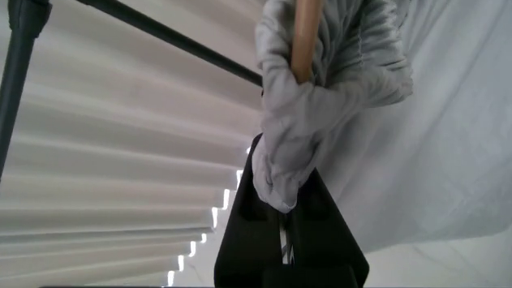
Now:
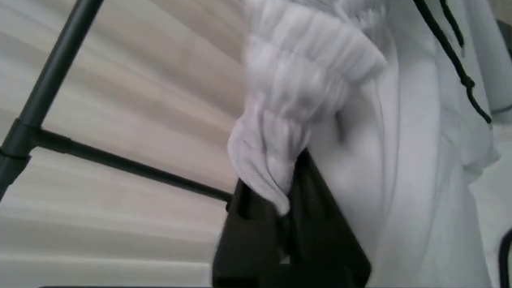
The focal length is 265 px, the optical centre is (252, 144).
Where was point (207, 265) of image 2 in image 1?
[228, 162]
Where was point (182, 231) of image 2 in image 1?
[206, 128]
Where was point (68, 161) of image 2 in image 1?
[90, 46]
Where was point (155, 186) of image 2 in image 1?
[179, 80]
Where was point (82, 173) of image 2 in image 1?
[105, 60]
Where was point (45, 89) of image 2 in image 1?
out of view
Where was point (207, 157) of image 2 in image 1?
[233, 53]
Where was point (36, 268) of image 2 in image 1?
[75, 150]
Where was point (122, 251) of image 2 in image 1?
[150, 141]
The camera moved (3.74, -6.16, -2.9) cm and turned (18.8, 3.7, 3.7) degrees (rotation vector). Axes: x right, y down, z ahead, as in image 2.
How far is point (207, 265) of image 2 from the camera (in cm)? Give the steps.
Match in image 1: (228, 162)
Lens distortion: small
Corrected for the turn = (228, 162) rotated by (-18.8, -3.7, -3.7) degrees = (212, 258)
Disparity in y = 258 - 265 = -7 px, too small to triangulate
Estimated depth ≈ 144.2 cm
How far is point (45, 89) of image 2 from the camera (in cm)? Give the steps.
Match in image 1: out of view, so can't triangulate
Estimated depth ≈ 32.9 cm
